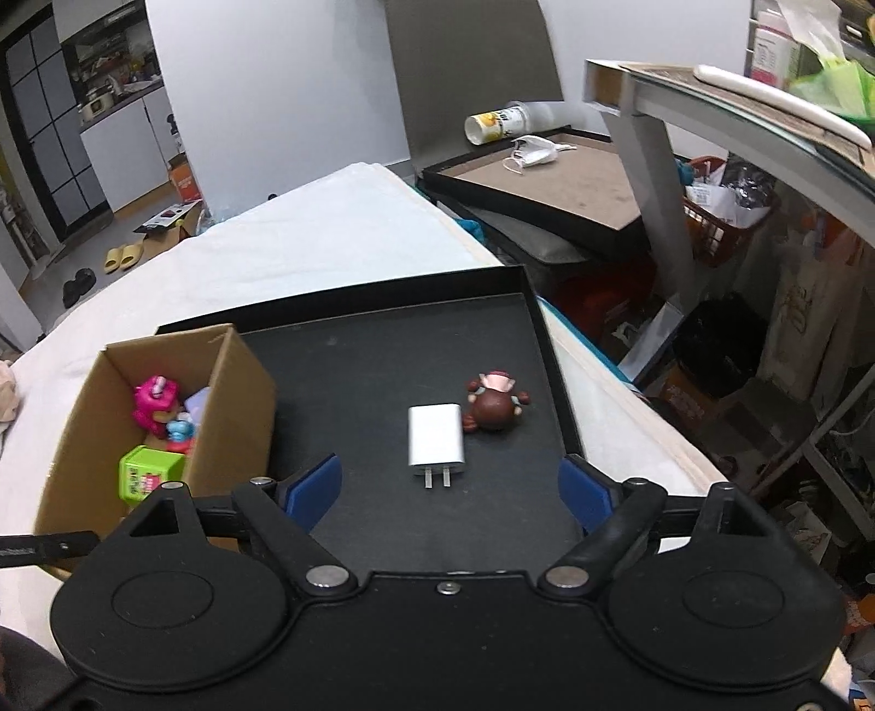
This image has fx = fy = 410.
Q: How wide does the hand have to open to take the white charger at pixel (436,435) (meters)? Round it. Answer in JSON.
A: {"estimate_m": 0.04}
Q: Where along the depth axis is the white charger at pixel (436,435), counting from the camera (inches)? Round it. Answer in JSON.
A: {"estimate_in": 11}
